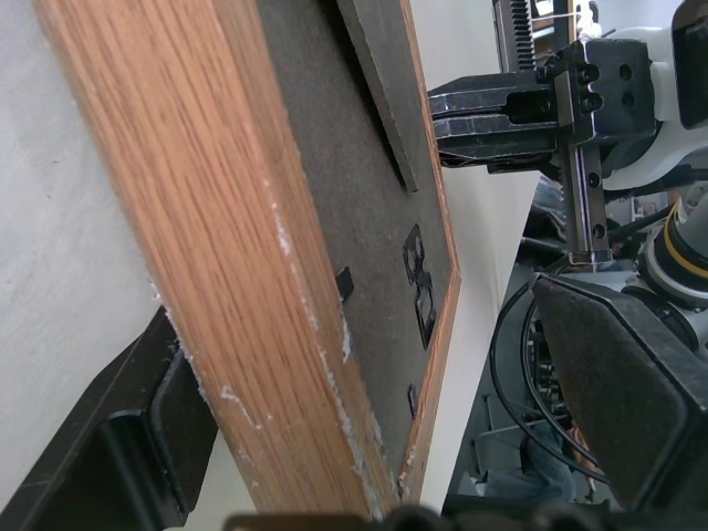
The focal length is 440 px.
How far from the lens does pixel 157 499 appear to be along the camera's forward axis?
6.4cm

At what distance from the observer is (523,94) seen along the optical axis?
0.564ft

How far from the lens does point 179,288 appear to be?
6.0 centimetres

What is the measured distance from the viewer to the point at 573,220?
0.181m

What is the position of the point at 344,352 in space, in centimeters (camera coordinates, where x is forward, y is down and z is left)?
(6.6, 1.3, 0.1)

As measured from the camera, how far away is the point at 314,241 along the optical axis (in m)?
0.063

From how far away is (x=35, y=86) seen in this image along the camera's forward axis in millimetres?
80

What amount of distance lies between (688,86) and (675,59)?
1.5 centimetres

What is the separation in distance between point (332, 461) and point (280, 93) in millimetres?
54

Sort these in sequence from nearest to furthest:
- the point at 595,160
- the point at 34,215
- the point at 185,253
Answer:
the point at 185,253, the point at 34,215, the point at 595,160

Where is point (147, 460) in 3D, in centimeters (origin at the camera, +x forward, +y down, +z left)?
(6.2, 2.8, 3.0)

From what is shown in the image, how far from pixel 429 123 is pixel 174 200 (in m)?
0.099

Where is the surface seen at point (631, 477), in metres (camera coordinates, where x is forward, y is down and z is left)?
(0.068, 0.033, -0.044)

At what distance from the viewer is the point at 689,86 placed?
14.9 centimetres

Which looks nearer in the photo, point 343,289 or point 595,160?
point 343,289

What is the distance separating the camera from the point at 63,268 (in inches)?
3.26

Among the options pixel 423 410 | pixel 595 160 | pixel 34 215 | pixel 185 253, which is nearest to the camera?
pixel 185 253

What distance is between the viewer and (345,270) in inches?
2.91

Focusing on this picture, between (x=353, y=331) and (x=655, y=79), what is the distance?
168mm

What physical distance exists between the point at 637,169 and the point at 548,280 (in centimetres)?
12.3

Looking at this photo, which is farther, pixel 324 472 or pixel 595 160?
pixel 595 160

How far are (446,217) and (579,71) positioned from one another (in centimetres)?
8.2
